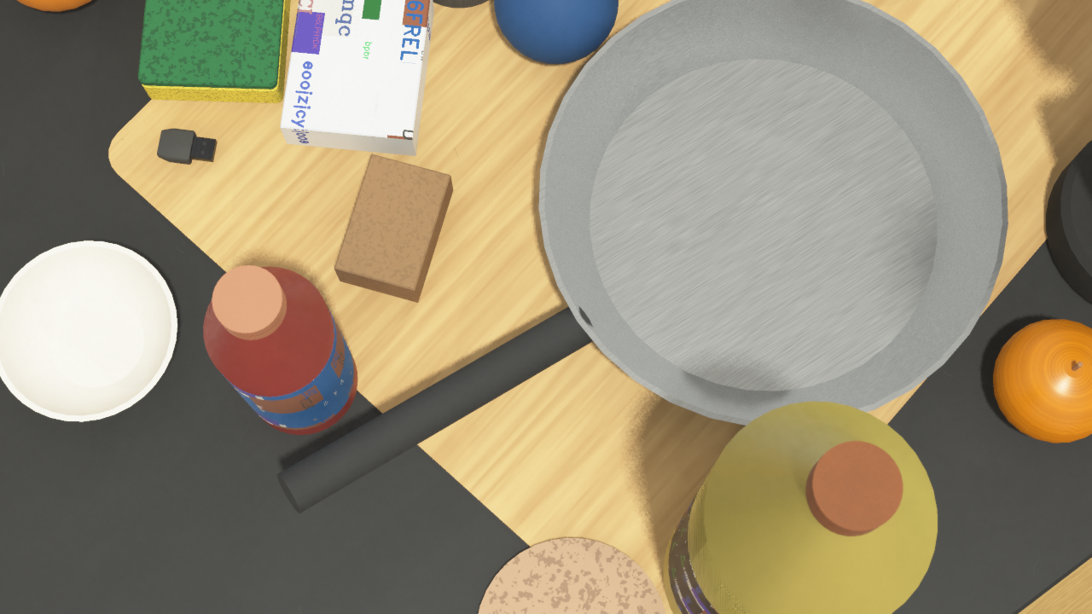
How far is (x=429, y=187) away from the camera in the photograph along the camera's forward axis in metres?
0.89

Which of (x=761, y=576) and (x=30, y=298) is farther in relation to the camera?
(x=30, y=298)

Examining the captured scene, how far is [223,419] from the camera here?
0.88 meters

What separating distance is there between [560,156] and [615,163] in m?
0.04

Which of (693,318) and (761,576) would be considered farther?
(693,318)

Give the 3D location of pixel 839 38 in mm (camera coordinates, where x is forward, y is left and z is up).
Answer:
(908, -157, 144)

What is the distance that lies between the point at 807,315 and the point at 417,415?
218mm

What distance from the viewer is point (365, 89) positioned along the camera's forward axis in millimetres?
898

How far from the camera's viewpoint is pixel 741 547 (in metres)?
0.62

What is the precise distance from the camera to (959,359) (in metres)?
0.89

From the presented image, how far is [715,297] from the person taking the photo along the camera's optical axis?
2.932 feet

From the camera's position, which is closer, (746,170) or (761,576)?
(761,576)

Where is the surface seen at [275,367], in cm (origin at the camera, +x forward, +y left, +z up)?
(75.4, 12.0, -2.7)

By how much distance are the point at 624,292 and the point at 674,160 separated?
0.259ft

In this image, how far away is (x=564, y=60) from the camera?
898 mm

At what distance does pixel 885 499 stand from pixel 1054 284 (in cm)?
38.4

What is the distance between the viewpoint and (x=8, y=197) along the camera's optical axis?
2.996 feet

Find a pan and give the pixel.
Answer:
(744, 223)
